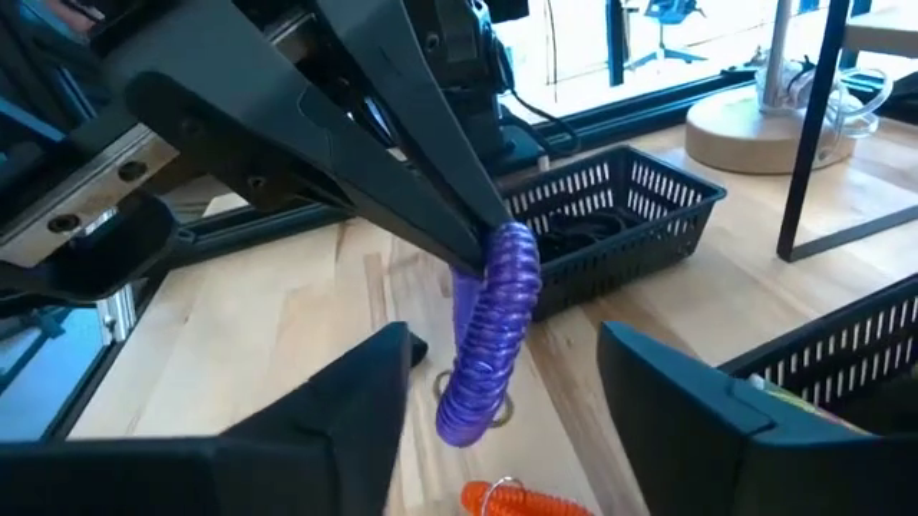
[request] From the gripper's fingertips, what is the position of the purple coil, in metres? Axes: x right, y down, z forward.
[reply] (-0.006, -0.010, -0.022)
